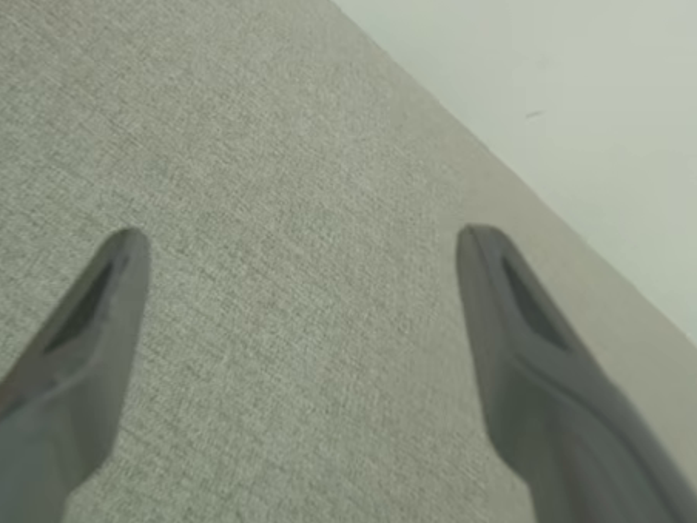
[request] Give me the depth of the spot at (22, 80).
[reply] Depth: 22.0 cm.
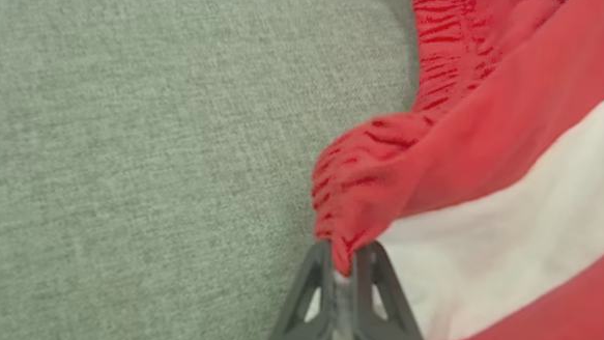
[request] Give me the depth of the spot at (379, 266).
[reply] Depth: 9.5 cm.
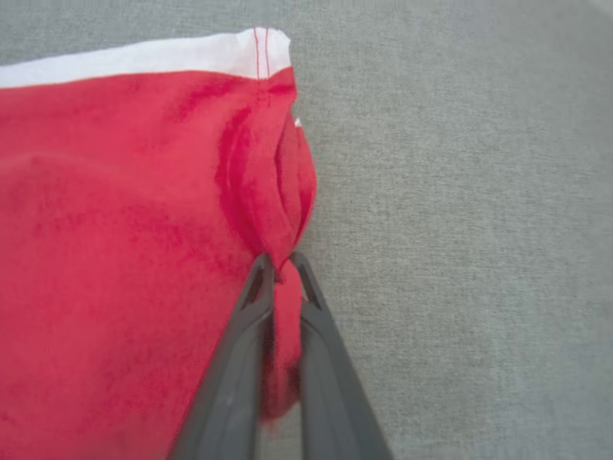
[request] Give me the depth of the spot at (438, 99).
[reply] Depth: 17.3 cm.
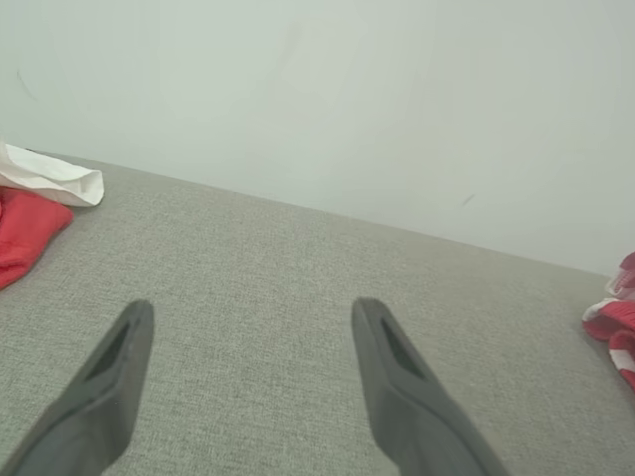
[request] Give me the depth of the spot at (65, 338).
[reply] Depth: 23.7 cm.
